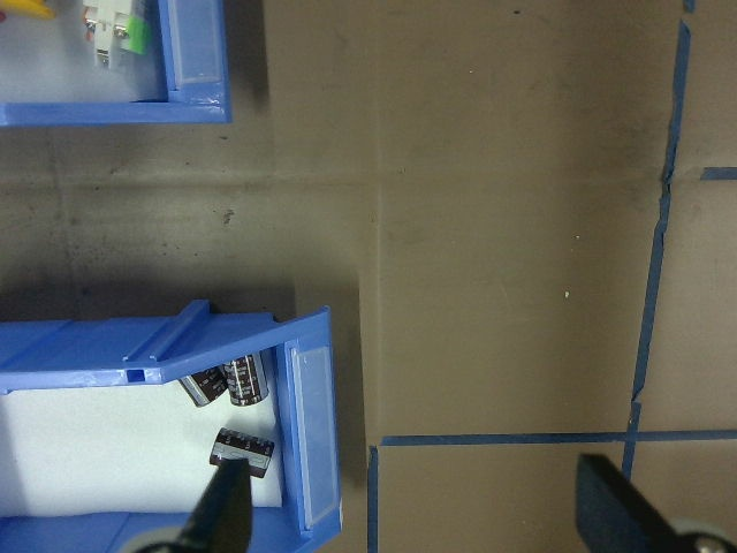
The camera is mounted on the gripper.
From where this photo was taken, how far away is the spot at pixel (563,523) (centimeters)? 50.6 centimeters
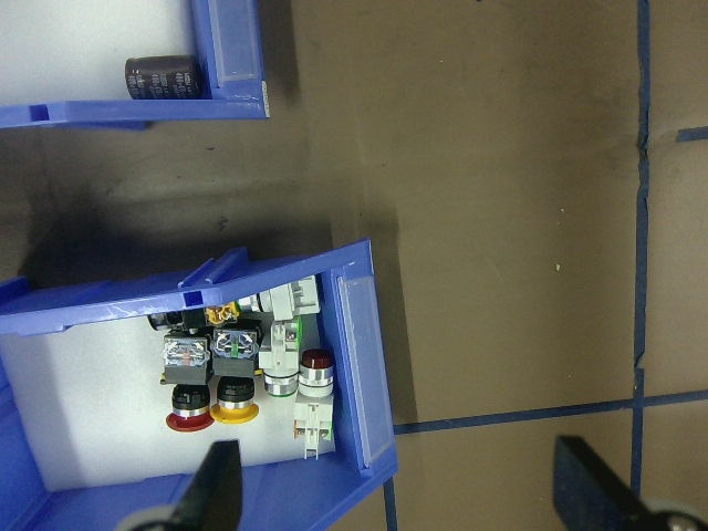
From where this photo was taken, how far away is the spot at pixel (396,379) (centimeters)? 45.2 centimeters
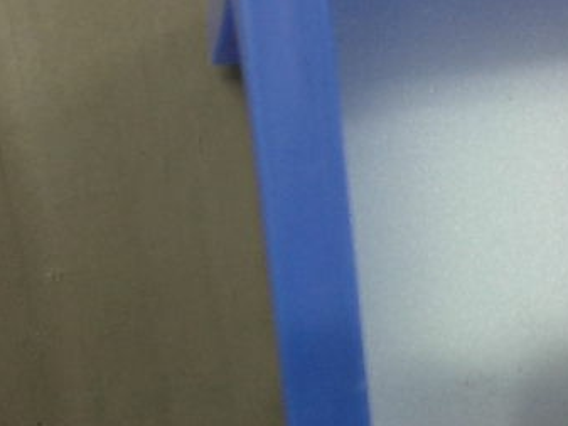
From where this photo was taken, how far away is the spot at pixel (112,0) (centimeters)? 22.3 centimeters
